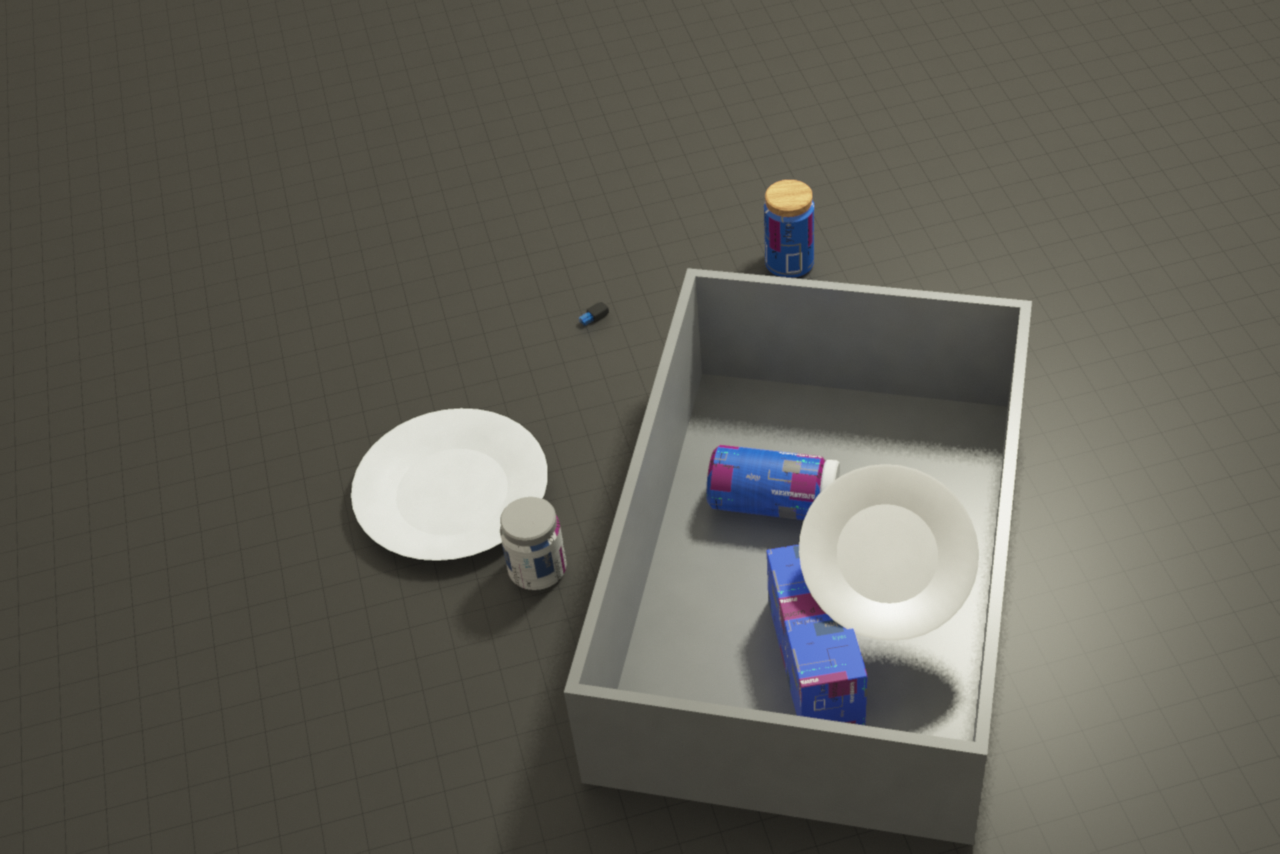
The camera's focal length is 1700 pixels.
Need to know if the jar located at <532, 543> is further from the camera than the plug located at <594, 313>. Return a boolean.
False

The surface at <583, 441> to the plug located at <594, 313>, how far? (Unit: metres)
0.21

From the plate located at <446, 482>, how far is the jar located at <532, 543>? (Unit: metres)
0.22

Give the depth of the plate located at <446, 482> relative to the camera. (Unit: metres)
2.04

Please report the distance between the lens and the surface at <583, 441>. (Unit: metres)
2.07

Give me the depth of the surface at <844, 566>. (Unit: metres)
1.77

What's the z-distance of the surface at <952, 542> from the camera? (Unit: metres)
1.77

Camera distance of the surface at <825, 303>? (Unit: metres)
1.99

